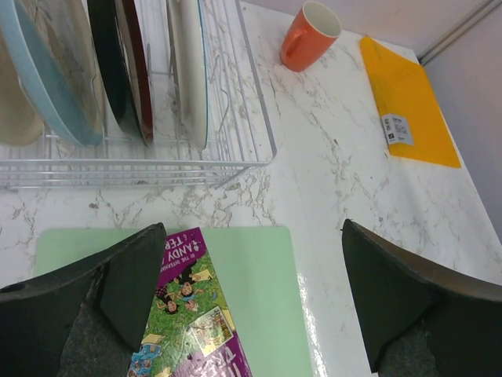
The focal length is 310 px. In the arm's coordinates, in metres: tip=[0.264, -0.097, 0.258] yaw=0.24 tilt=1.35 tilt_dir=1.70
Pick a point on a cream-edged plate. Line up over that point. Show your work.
Cream-edged plate: pixel (183, 13)
Going straight down, the gripper lands at: (169, 287)
Gap right in the image: about -0.042 m (as if seen from straight overhead; perspective puts the point's pixel right of the landing spot)
Gap up in the image: about 0.195 m
Image right, in the arm's axes = (cos(yaw), sin(yaw)) = (cos(0.24), sin(0.24)) = (0.971, 0.238)
Image up, in the arm's axes = (-sin(yaw), cos(yaw)) = (-0.238, 0.971)
Move = gap right * image right + gap up * image up = -0.042 * (0.971, 0.238) + 0.195 * (-0.238, 0.971) = (-0.087, 0.179) m
New position = tip + move = (0.264, -0.097) + (-0.087, 0.179) = (0.177, 0.082) m
Length of the move = sqrt((-0.087)^2 + 0.179^2) = 0.199 m
Lined up already (within 0.02 m)? 0.199 >= 0.02, so no
